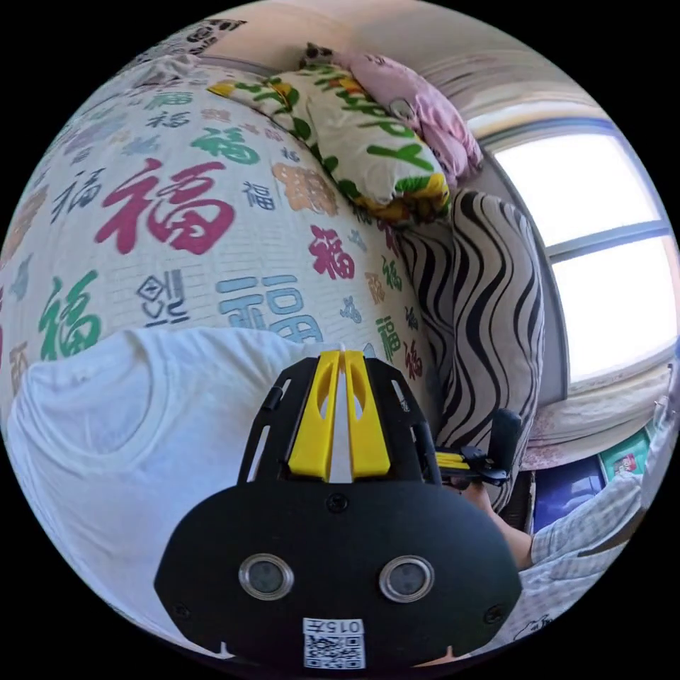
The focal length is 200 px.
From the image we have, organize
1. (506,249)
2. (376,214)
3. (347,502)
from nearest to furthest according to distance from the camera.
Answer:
(347,502) < (506,249) < (376,214)

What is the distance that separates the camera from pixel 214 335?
0.749 feet

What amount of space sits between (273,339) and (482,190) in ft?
2.716

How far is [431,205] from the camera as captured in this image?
68.1cm

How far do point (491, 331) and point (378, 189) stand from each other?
1.680ft

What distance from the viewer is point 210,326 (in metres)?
0.227

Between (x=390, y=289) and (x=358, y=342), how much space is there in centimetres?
27.0

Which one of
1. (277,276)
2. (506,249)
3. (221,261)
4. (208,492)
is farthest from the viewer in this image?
(506,249)

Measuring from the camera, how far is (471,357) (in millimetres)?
489

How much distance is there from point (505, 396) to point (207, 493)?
26.58 inches

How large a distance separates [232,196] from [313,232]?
194 mm

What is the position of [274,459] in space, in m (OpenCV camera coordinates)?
(-0.025, 0.040, 0.061)

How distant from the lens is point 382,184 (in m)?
0.455

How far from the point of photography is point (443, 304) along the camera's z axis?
689mm

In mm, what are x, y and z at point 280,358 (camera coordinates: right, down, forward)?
(-98, 18, 293)

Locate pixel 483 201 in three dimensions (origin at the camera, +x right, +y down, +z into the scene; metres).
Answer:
(0.452, -0.475, 0.449)

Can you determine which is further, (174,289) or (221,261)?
(221,261)

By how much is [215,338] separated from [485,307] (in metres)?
0.610

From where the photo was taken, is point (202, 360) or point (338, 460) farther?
point (338, 460)

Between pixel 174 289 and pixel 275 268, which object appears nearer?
pixel 174 289

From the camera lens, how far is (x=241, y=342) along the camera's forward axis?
0.832ft

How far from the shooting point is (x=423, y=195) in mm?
536

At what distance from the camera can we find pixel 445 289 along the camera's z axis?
675mm
